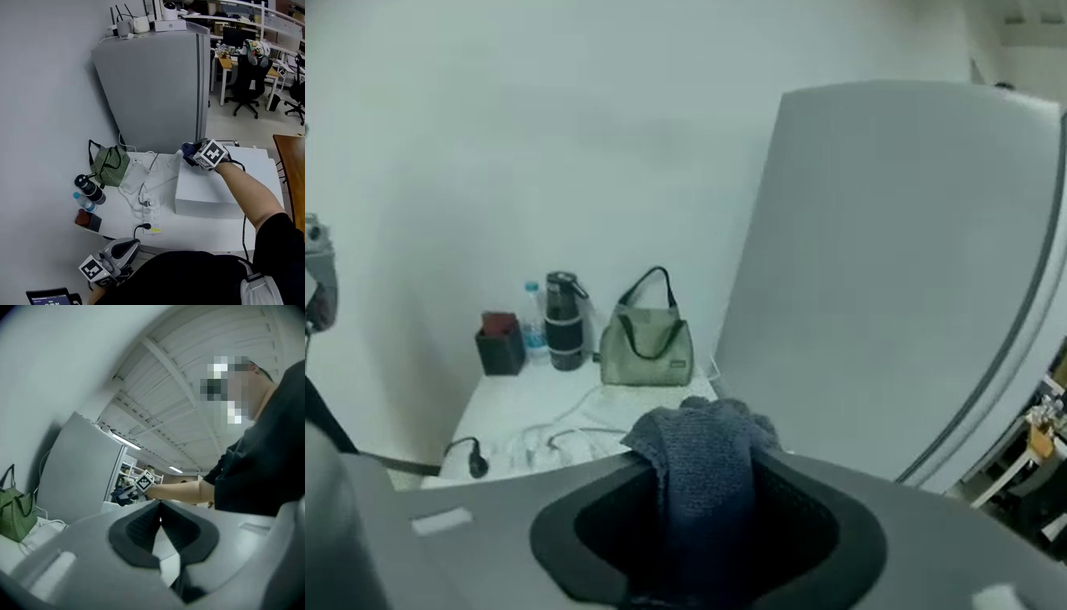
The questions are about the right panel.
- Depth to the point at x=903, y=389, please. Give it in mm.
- 237 mm.
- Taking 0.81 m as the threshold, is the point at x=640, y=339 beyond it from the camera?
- No.
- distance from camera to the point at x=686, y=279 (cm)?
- 65.2 cm.
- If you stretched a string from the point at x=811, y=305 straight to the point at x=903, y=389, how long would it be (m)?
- 0.203 m.
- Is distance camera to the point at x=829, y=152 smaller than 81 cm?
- Yes.
